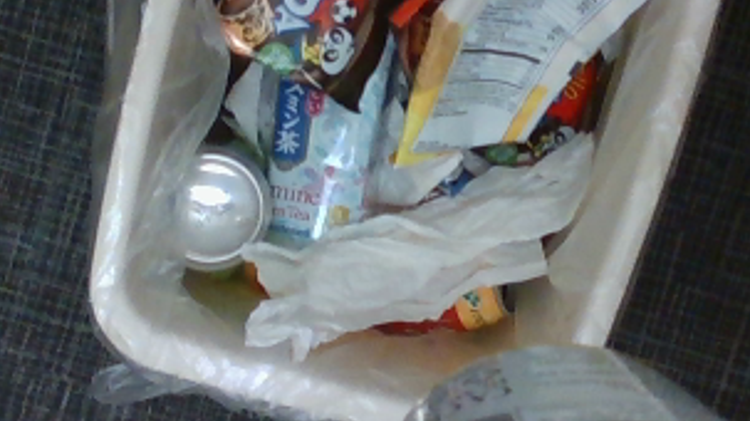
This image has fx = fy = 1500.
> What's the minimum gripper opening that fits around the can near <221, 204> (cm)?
4.1 cm
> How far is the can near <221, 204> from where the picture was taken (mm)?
667 mm
